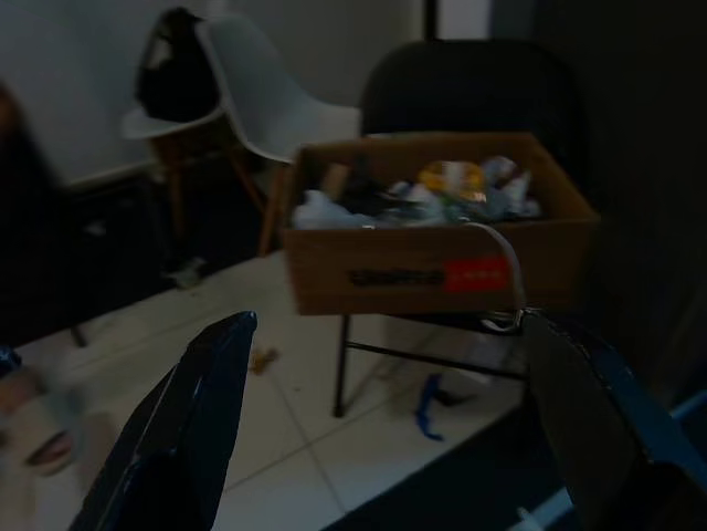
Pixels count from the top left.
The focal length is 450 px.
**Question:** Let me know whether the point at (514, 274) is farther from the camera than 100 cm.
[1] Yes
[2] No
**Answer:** [2] No

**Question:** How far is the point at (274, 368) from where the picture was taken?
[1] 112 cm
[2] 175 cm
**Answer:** [1] 112 cm

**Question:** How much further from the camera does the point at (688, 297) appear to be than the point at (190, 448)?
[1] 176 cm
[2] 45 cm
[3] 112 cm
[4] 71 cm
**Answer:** [4] 71 cm

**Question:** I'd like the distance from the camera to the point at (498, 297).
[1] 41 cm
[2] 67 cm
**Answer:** [2] 67 cm

